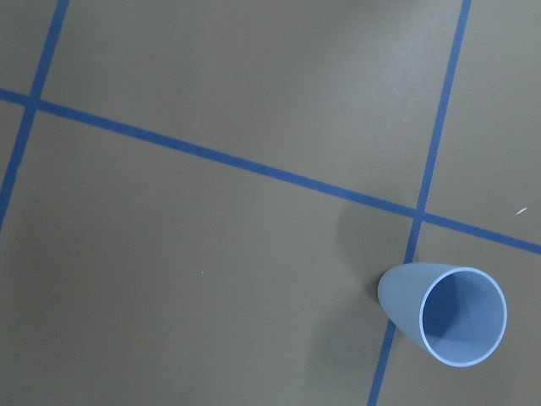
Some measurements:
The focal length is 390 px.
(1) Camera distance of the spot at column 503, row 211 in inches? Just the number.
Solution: 17.3
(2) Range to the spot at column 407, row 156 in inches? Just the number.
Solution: 16.7
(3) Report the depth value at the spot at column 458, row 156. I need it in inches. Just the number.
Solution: 17.0
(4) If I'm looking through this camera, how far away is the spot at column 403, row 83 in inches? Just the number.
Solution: 16.7
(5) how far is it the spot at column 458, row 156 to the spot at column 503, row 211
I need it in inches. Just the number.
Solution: 3.2
